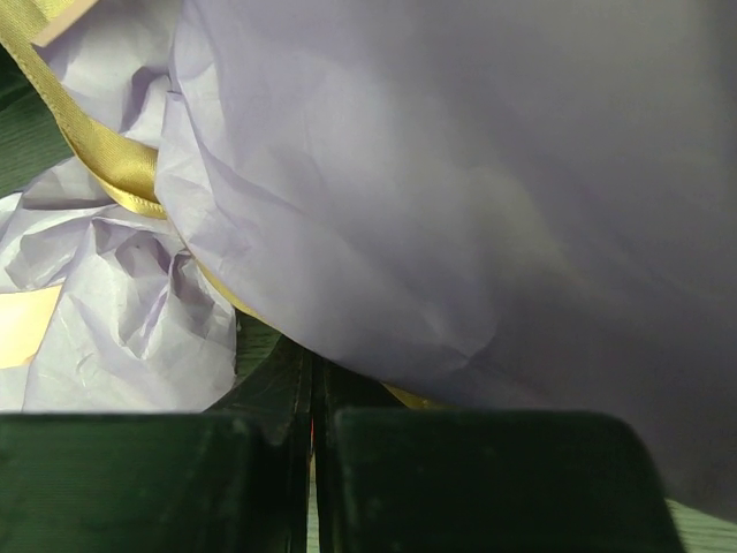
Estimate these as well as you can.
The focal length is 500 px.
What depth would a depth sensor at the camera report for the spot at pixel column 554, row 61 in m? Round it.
0.12m
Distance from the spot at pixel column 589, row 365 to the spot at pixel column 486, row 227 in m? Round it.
0.04m
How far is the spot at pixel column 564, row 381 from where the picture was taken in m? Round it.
0.13m
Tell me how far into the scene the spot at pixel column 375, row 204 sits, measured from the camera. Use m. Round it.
0.11m
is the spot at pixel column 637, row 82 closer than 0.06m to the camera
no
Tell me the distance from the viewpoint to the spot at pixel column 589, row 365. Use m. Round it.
0.13m
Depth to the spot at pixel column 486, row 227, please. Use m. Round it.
0.12m
